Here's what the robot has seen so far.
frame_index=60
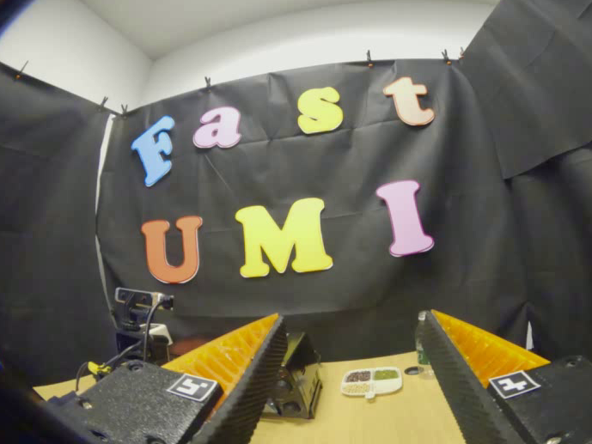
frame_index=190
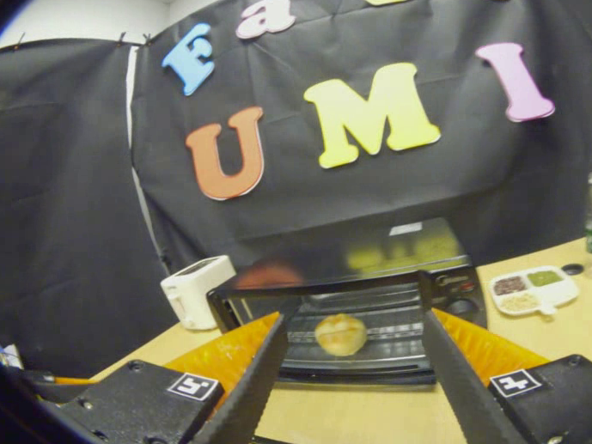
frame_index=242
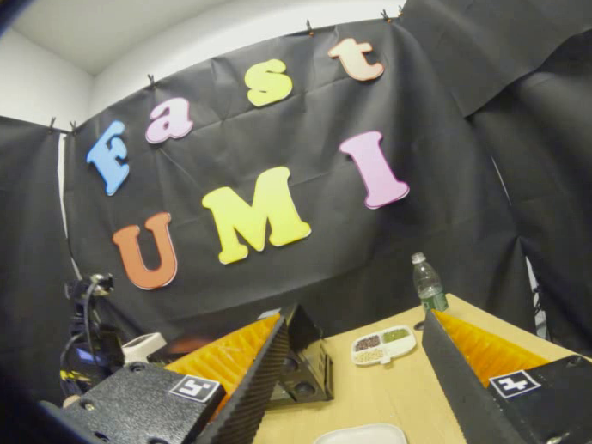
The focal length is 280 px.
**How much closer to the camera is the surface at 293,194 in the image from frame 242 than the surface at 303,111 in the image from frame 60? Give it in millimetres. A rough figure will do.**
158 mm.

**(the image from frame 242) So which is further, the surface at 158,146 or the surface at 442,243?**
The surface at 158,146.

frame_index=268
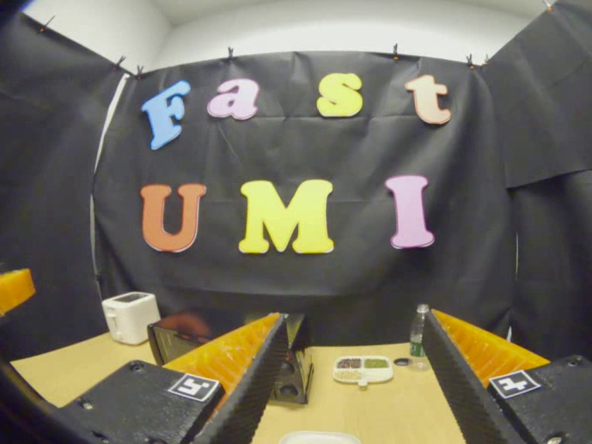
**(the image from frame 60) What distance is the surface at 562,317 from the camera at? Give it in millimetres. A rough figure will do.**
About 504 mm.

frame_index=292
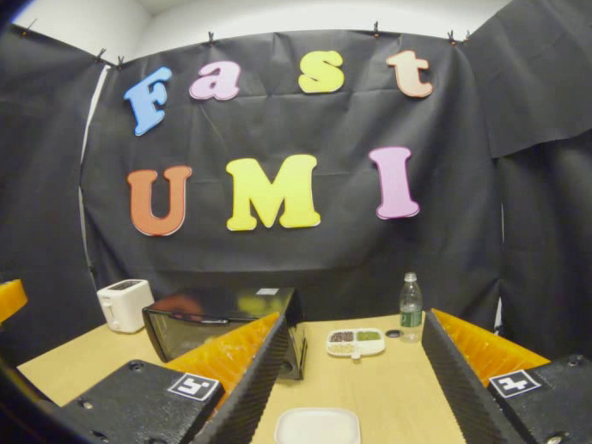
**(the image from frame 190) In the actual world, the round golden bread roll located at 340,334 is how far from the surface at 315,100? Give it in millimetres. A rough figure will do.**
About 732 mm.

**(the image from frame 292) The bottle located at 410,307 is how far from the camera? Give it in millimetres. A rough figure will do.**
About 617 mm.

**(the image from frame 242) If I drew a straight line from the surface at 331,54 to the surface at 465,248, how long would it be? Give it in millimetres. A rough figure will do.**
About 1104 mm.

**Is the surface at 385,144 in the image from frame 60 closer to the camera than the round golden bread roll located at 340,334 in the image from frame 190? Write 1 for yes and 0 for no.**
0

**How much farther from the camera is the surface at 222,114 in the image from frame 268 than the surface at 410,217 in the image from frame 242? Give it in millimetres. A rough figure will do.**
220 mm.

